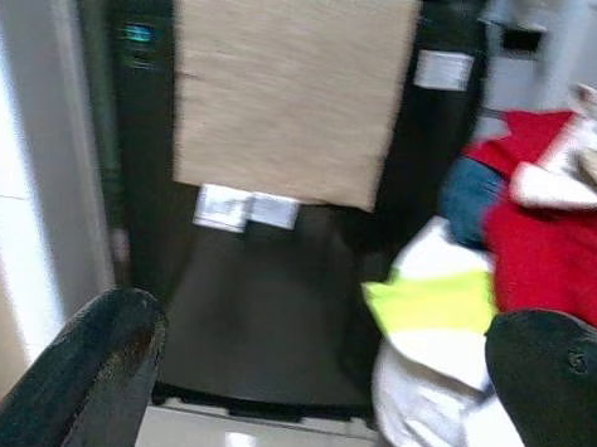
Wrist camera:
Planning a pinch grasp on the white care label located at (443, 71): how wide is it (centimeters)?
4 cm
How long is it, the white care label located at (443, 71) (centimeters)?
7 cm
